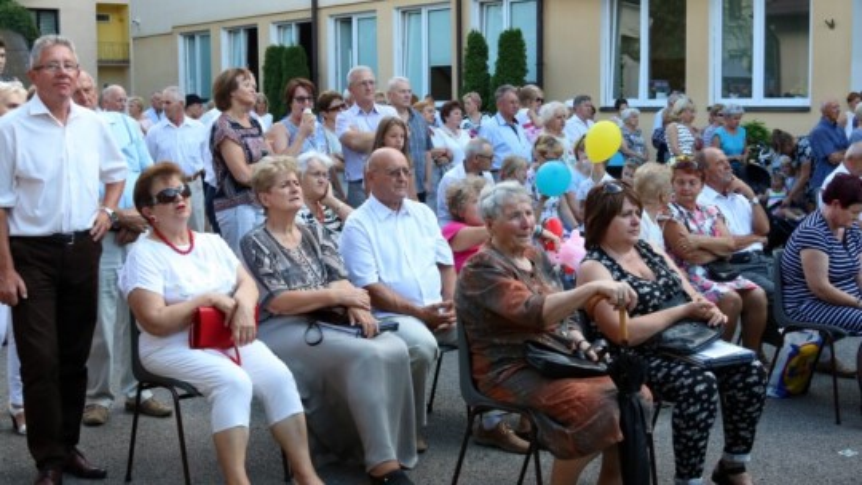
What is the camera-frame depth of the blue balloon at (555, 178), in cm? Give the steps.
Edge pixels: (553, 160), (553, 196)
Actual size across the line of sight ≈ 24.0 cm
Size in pixels = 196 - 160 = 36 px
Focal length ≈ 1190 px
Depth = focal length * actual size / size in pixels = 1190 * 24.0 / 36 = 793.3 cm
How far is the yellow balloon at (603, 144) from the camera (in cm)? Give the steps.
Edge pixels: (602, 120), (602, 162)
Actual size across the line of sight ≈ 29.8 cm
Size in pixels = 162 - 120 = 42 px
Depth = focal length * actual size / size in pixels = 1190 * 29.8 / 42 = 844.3 cm
